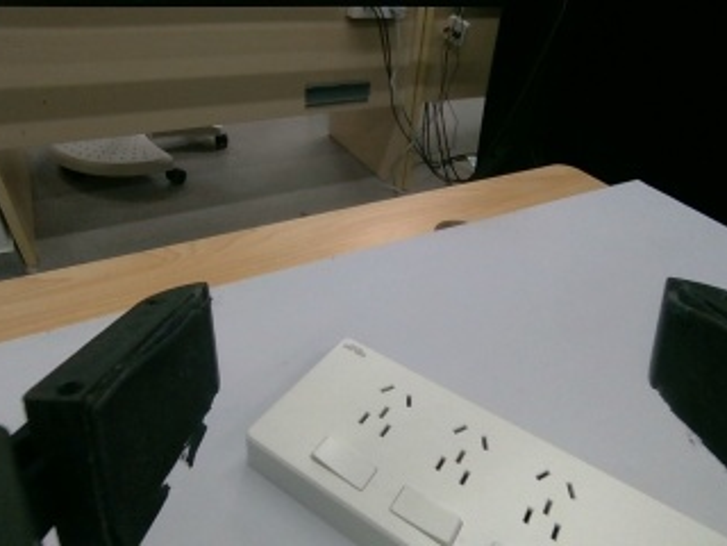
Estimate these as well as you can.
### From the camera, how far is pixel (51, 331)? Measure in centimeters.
31.8

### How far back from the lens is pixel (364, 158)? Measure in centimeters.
200.4

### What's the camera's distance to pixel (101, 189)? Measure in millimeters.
1691

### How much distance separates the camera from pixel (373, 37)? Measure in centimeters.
144.5

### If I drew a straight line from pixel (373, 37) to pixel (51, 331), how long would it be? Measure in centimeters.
136.1

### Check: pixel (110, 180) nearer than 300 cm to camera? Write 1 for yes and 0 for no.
1

